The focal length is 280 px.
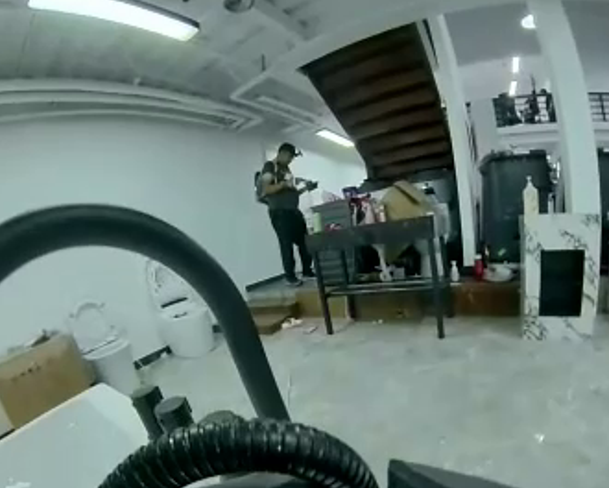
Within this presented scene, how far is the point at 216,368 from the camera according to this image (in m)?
2.042

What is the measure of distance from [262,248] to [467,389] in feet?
11.188

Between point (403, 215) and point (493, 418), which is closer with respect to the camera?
point (493, 418)

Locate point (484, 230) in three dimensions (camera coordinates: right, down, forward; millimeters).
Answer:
(1528, -198, 2158)

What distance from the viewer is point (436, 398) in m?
1.050

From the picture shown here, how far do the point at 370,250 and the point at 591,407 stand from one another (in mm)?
2152

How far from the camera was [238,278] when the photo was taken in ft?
11.985

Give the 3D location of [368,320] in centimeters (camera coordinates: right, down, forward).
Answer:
(56.0, 66.8, 236.8)

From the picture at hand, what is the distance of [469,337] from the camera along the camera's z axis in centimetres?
158.5

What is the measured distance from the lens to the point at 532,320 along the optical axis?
132.1 cm

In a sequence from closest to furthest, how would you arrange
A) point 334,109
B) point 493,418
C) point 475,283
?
point 493,418
point 475,283
point 334,109

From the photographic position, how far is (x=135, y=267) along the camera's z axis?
263.9cm

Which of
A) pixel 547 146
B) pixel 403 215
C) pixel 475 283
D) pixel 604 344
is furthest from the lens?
pixel 547 146

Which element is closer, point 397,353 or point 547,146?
point 397,353

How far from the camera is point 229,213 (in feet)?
12.248

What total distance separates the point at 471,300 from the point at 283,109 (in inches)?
128.94

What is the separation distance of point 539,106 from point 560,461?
331.27 inches

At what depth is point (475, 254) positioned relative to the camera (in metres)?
2.108

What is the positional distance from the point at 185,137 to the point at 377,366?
3276mm

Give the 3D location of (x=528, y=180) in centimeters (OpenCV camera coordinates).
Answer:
(148.3, -53.9, 159.9)

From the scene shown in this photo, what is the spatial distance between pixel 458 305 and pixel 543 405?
1.249 meters

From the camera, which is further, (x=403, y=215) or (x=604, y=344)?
(x=403, y=215)

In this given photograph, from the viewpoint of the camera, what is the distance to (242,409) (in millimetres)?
1374
